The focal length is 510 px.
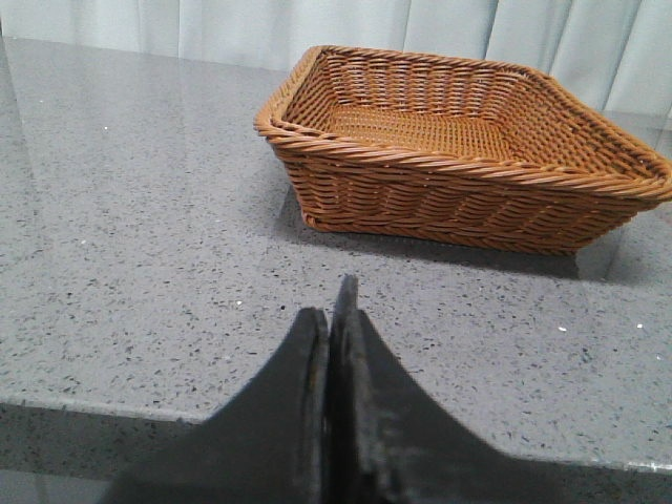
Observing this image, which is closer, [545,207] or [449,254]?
[545,207]

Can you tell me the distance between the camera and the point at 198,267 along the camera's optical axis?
27.1cm

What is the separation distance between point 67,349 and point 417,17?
63.6cm

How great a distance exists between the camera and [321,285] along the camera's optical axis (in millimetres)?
269

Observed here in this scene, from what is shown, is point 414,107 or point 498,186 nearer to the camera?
point 498,186

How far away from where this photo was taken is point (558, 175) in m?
0.263

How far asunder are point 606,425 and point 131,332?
0.197 metres

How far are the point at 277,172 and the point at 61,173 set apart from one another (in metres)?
0.150

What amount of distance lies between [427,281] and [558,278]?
0.267 feet

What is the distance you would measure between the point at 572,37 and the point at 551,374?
63.0 cm

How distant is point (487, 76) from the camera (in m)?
0.556

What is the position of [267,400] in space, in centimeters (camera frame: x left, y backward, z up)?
(1.0, -7.2, -2.4)

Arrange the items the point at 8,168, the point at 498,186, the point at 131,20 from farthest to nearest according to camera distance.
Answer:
the point at 131,20, the point at 8,168, the point at 498,186

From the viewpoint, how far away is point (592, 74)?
0.742 metres

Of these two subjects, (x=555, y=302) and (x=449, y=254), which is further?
(x=449, y=254)

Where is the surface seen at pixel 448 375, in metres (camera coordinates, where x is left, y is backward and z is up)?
(-0.047, -0.219, -0.062)

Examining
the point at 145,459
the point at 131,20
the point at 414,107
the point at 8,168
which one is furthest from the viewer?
the point at 131,20

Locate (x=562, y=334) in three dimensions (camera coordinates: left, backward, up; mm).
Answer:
(-110, -253, -52)

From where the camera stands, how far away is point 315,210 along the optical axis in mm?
310

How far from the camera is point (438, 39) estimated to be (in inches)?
28.17

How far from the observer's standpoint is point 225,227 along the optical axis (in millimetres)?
314

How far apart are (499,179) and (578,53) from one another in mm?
571

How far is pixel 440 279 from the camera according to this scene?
287mm
